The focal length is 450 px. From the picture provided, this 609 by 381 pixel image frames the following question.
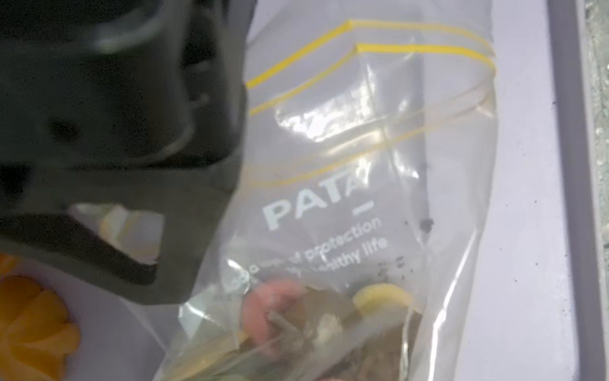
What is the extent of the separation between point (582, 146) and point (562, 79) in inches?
0.97

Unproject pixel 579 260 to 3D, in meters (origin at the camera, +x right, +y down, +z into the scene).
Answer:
(0.110, 0.025, 0.161)

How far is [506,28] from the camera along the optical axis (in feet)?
0.540

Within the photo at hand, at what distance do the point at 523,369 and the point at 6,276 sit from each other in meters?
0.211

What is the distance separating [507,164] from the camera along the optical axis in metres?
0.165

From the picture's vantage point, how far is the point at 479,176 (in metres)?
0.166

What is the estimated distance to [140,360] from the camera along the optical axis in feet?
0.638

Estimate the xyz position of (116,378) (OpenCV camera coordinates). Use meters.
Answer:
(-0.077, 0.075, 0.197)

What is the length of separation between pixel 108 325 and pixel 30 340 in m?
0.027

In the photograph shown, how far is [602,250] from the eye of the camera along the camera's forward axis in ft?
0.500

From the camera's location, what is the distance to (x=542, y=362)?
0.540 feet

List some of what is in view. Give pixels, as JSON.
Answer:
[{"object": "ziploc bag", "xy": [353, 198]}]

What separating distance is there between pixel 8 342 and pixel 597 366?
0.234m

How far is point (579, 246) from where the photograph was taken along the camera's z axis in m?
0.160

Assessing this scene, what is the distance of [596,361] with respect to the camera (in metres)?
0.158
